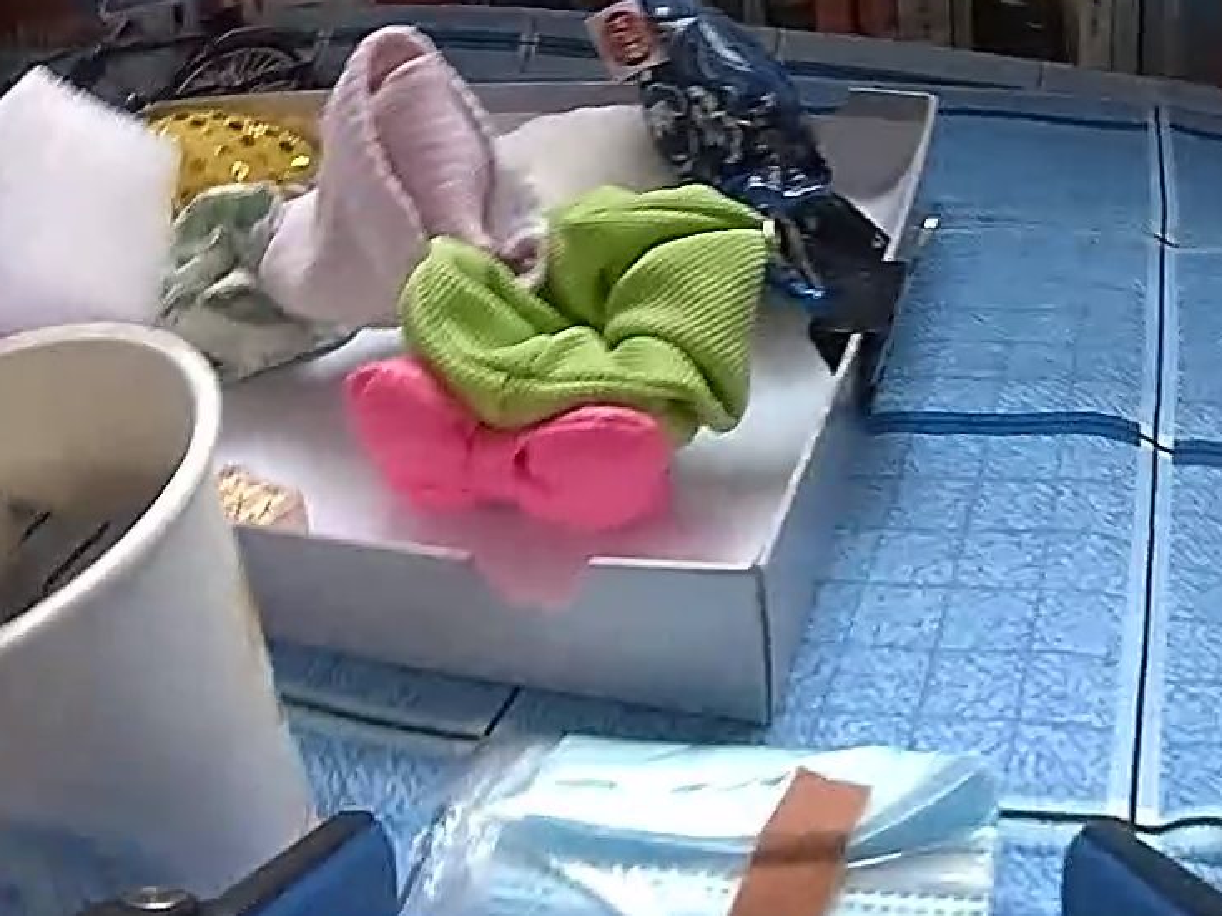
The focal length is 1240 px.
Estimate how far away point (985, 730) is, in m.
0.205
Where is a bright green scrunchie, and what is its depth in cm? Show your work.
Location: (649, 296)
Edge pixels: (403, 293), (753, 319)
Size in the image = √((753 − 403)² + (319 − 293)²) = 351 px
Real size ≈ 6.9 cm
Depth = focal length × real size ÷ size in the image = 1240 × 6.9 ÷ 351 = 24.4 cm
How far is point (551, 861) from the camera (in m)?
0.181
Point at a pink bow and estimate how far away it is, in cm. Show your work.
Location: (592, 469)
Edge pixels: (350, 419), (669, 489)
Size in the image = √((669 − 350)² + (489 − 419)²) = 327 px
Real size ≈ 6.4 cm
Depth = focal length × real size ÷ size in the image = 1240 × 6.4 ÷ 327 = 24.3 cm
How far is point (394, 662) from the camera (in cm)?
22.6
